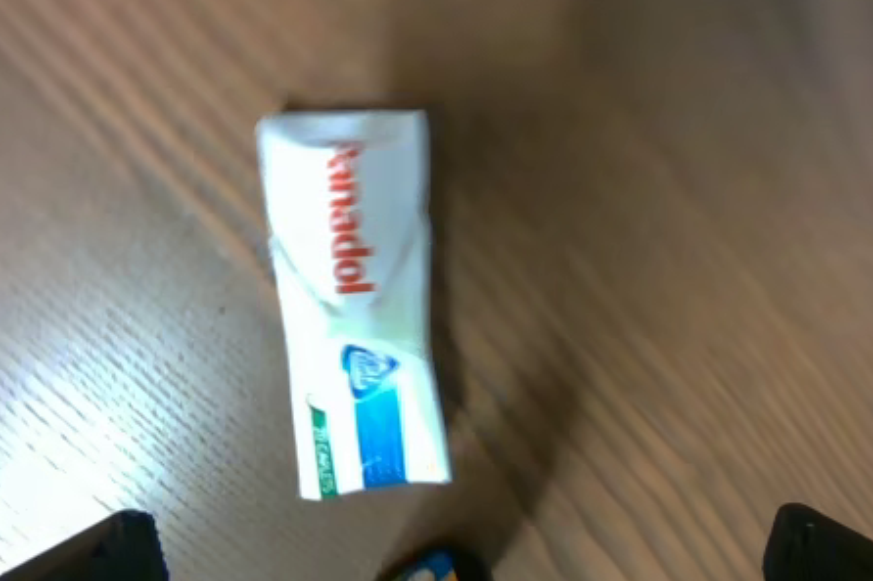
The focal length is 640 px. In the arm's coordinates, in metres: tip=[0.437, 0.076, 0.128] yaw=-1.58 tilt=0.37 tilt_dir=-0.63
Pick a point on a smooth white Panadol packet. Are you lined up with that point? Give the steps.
Smooth white Panadol packet: at (341, 157)
Going straight down, the gripper lands at: (369, 369)
Error right in the image ≈ -0.008 m
Error up in the image ≈ 0.065 m
Image right, in the arm's axes = (cos(yaw), sin(yaw)) = (cos(-1.58), sin(-1.58)) = (-0.009, -1.000)
Image up, in the arm's axes = (-sin(yaw), cos(yaw)) = (1.000, -0.009)
Move = error right × image right + error up × image up = -0.008 × (-0.009, -1.000) + 0.065 × (1.000, -0.009) = (0.065, 0.007) m
New position = tip + move = (0.437, 0.076) + (0.065, 0.007) = (0.502, 0.083) m
Length of the move = √(0.065² + 0.007²) = 0.065 m
Lined up (within 0.02 m)? 0.065 ≥ 0.02, so no
